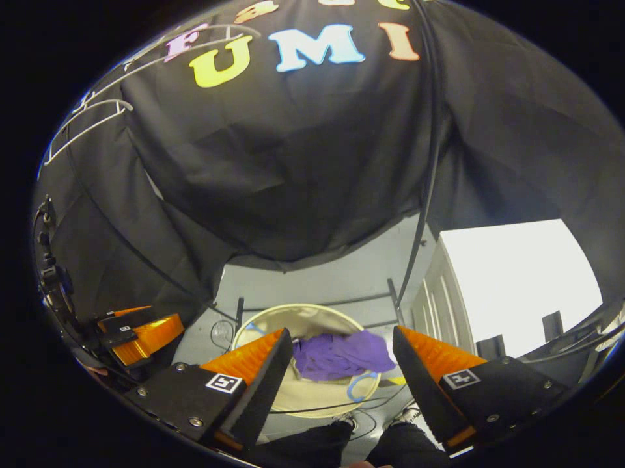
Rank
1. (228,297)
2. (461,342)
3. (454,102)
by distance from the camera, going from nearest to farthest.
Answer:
(461,342)
(454,102)
(228,297)

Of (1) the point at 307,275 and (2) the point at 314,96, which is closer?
(2) the point at 314,96

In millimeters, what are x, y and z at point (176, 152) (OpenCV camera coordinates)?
(-676, -445, 781)

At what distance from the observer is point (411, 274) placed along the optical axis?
0.926 m

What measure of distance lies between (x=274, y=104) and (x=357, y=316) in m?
1.091

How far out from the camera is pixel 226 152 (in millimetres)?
805

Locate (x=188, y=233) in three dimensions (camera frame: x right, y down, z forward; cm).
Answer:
(-73.0, -0.7, 106.6)

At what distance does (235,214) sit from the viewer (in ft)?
3.321

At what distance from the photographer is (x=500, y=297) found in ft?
0.907

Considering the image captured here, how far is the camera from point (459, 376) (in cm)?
5.2

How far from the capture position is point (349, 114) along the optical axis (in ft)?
2.358

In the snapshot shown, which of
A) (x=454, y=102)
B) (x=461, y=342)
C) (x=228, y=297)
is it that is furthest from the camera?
(x=228, y=297)

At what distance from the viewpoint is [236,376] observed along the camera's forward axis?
0.251 feet

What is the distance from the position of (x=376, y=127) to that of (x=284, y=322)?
932 millimetres

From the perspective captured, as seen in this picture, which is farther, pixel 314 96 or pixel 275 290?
pixel 275 290

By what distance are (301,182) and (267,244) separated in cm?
43.8

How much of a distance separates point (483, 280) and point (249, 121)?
0.980 m

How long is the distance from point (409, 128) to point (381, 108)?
19.2cm

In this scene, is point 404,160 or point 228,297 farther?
point 228,297

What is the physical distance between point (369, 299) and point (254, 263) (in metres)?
0.703

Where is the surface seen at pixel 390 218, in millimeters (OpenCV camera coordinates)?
(451, -103, 1141)

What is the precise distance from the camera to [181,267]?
0.969 metres

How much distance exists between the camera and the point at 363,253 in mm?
1091
